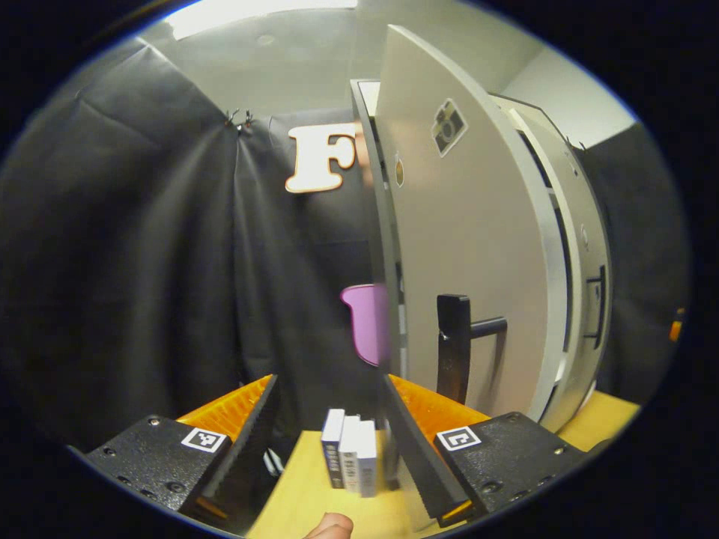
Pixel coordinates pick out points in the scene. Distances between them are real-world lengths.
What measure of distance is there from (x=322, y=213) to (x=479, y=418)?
68.9cm

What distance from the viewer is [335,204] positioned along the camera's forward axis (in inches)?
27.30

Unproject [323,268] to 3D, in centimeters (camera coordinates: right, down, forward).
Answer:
(-10.5, -0.4, 69.1)

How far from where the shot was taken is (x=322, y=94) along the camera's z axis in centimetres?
71.3

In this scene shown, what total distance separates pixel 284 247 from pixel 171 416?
599 mm

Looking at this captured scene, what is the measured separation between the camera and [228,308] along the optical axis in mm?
569

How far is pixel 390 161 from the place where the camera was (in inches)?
12.55

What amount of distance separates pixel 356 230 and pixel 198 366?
0.592 m

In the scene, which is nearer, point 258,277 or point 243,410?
point 243,410

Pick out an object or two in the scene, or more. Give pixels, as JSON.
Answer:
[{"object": "wooden table", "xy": [296, 495]}]

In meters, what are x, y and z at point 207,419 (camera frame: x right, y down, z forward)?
(-0.065, 0.076, 0.069)

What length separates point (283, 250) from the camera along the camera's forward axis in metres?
0.681

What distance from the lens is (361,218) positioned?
696 mm

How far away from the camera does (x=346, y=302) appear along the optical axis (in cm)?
67.9

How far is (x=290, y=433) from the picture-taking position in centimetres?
62.1

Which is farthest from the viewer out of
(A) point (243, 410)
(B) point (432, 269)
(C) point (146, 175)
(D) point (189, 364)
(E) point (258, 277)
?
(E) point (258, 277)

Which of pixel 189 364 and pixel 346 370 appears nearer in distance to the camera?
pixel 189 364

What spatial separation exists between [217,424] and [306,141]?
835mm
